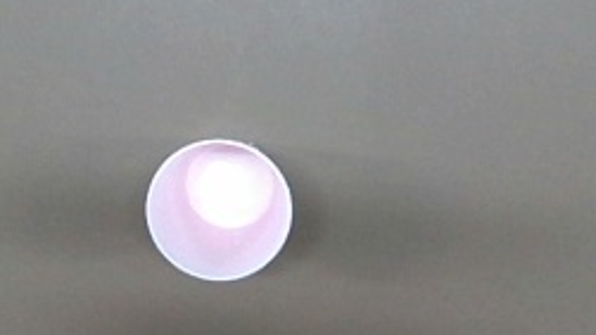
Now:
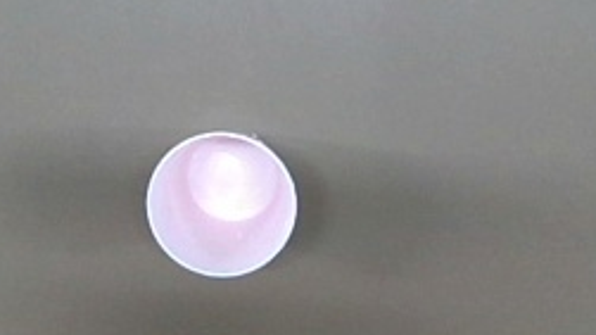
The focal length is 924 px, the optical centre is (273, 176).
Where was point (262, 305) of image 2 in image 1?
[259, 310]
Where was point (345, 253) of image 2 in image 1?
[340, 258]
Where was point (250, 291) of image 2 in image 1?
[247, 295]
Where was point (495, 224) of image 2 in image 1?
[486, 230]
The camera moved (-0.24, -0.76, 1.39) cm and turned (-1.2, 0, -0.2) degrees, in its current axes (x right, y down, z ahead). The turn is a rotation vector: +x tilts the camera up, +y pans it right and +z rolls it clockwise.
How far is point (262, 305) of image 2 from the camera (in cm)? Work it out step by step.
Match in image 1: (259, 310)
Lens distortion: small
Without the rotation = (259, 310) rotated by (1.2, 0, 0.2) degrees = (259, 290)
Parallax in y = 290 - 305 = -15 px
Pixels from centre = 290 - 176 = 114 px
Depth = (focal length * move down - pixels from centre * move ahead) / parallax = (924 * (-0.76) - 114 * 1.39) / (-15) = (-702.24 - 158.46) / (-15) = -860.7 / (-15) = 57.4 cm
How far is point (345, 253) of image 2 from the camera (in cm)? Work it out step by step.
Match in image 1: (340, 258)
Lens distortion: small
Without the rotation = (340, 258) rotated by (1.2, 0, 0.2) degrees = (340, 239)
Parallax in y = 239 - 253 = -14 px
Pixels from centre = 239 - 176 = 63 px
Depth = (focal length * move down - pixels from centre * move ahead) / parallax = (924 * (-0.76) - 63 * 1.39) / (-14) = (-702.24 - 87.57) / (-14) = -789.81 / (-14) = 56.4 cm
